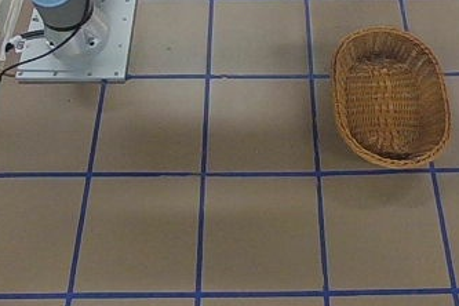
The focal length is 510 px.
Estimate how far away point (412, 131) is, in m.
1.094
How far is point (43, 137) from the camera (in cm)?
111.1
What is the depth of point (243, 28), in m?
1.258
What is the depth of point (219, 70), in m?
1.190
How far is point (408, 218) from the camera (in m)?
1.015
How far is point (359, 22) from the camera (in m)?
1.262
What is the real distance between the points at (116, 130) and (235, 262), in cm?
39.0
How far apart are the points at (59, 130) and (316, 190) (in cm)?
57.2
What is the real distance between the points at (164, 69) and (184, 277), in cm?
47.6
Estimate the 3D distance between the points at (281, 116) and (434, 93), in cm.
33.3
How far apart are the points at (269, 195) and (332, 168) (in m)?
0.146
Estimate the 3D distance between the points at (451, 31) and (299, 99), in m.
0.425
